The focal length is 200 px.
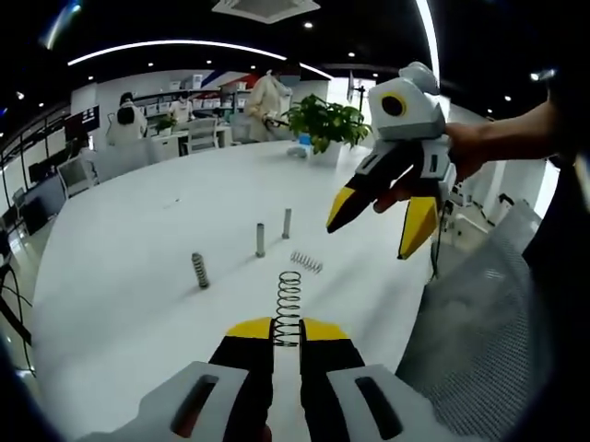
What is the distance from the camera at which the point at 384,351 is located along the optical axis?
0.183 m

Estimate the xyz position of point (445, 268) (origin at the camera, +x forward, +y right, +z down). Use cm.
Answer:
(70.7, 75.1, 18.8)

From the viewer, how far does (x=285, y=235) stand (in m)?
0.362

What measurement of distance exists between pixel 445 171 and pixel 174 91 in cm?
570.0

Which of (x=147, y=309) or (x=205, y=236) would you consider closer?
(x=147, y=309)

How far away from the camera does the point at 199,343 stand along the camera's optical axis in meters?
0.178

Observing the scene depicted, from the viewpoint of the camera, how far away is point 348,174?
30.97 inches

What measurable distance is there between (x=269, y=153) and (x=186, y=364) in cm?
103.9

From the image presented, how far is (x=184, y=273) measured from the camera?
0.868 ft

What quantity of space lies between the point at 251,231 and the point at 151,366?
293 mm

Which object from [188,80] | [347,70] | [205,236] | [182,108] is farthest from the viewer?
[347,70]

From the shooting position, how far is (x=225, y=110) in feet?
13.285

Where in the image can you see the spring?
(289, 300)

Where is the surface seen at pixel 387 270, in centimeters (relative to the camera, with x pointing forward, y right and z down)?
(30.7, 17.1, 7.2)

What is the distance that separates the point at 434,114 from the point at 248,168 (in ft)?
2.281

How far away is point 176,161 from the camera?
85.1 cm

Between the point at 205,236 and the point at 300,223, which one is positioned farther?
the point at 300,223

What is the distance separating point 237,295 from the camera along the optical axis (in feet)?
0.809
